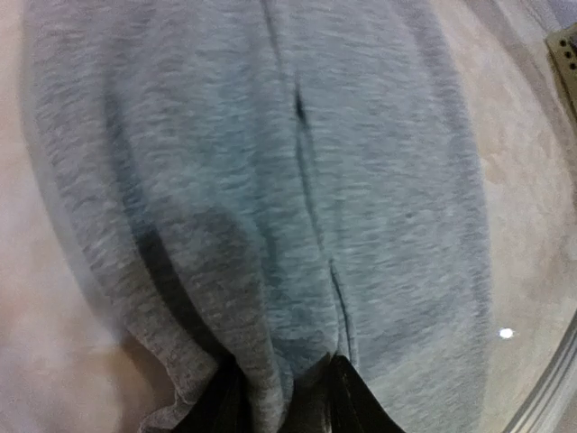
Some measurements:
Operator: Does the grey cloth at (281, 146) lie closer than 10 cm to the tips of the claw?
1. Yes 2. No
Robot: 1.
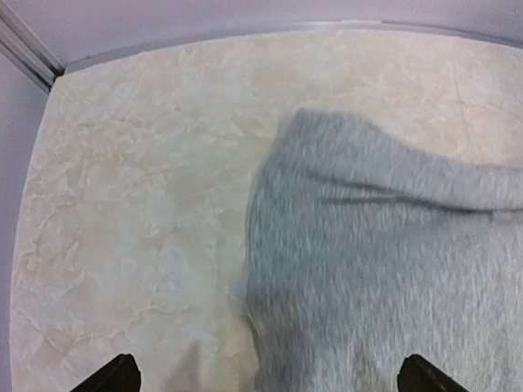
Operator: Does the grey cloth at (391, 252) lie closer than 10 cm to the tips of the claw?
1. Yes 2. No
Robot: 2.
